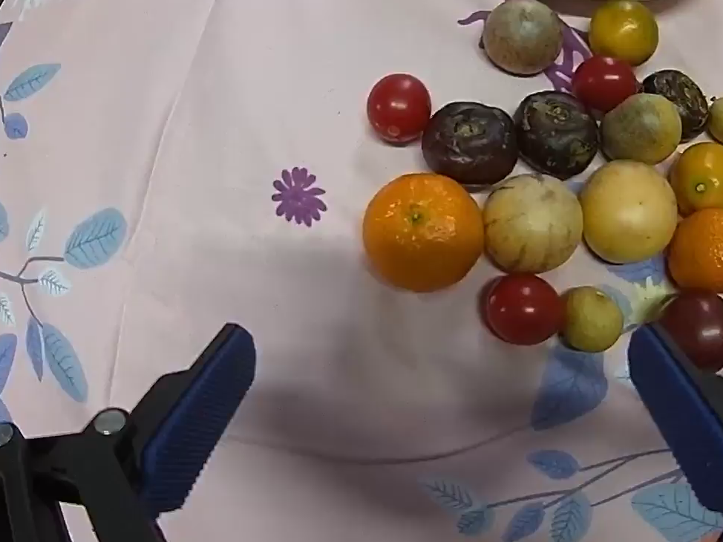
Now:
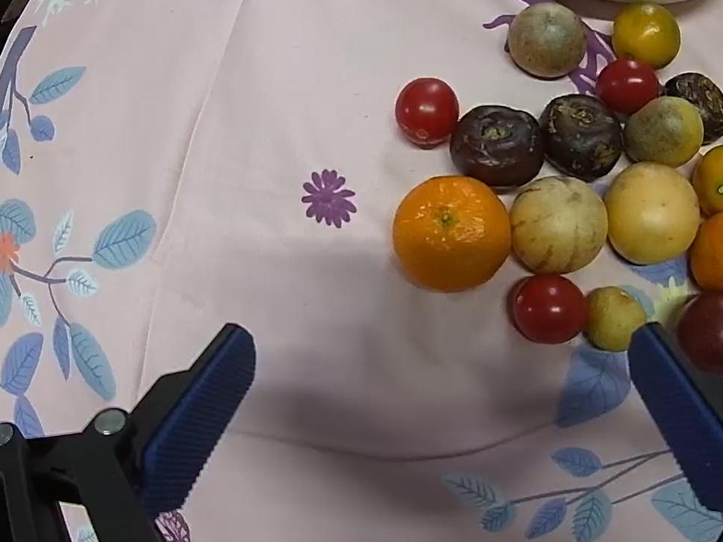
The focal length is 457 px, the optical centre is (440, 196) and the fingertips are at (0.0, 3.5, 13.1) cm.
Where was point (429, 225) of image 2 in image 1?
[399, 224]
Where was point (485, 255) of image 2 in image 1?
[456, 253]
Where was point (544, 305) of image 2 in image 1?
[518, 305]
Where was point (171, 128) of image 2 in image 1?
[143, 125]
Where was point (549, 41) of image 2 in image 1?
[525, 38]
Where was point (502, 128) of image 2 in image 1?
[475, 125]
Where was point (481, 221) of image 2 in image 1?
[452, 219]
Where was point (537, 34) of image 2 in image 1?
[512, 30]
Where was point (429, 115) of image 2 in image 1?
[401, 112]
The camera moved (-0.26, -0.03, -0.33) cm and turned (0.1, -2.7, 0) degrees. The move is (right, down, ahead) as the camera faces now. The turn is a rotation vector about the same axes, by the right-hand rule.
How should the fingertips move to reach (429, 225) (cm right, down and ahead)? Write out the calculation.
In image 1: (399, 224)
Lens distortion: small
Corrected for the turn = (399, 224) rotated by (-0.1, 2.7, 0) degrees = (421, 225)
Disparity in x = 421 - 429 = -8 px, too small to triangulate
Depth by eye ≈ 16.6 cm
Right of the camera = (x - centre x) · depth / focal length = (429 - 440) · 16.6 / 457 = -0.4 cm
Down from the camera = (y - centre y) · depth / focal length = (225 - 196) · 16.6 / 457 = 1.1 cm
Offset = (right, down, depth) - fingertips = (-0.4, 1.1, 16.6) - (0.0, 3.5, 13.1) = (-0.4, -2.4, 3.5) cm
Is that point where the fingertips would close? no
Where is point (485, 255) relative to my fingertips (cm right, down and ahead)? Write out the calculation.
In image 1: (456, 253)
Lens distortion: small
Corrected for the turn = (456, 253) rotated by (-0.1, 2.7, 0) degrees = (478, 254)
Disparity in x = 478 - 485 = -7 px, too small to triangulate
Depth by eye ≈ 16.7 cm
Right of the camera = (x - centre x) · depth / focal length = (485 - 440) · 16.7 / 457 = 1.6 cm
Down from the camera = (y - centre y) · depth / focal length = (255 - 196) · 16.7 / 457 = 2.2 cm
Offset = (right, down, depth) - fingertips = (1.6, 2.2, 16.7) - (0.0, 3.5, 13.1) = (1.6, -1.3, 3.6) cm
Is that point where the fingertips would close? no
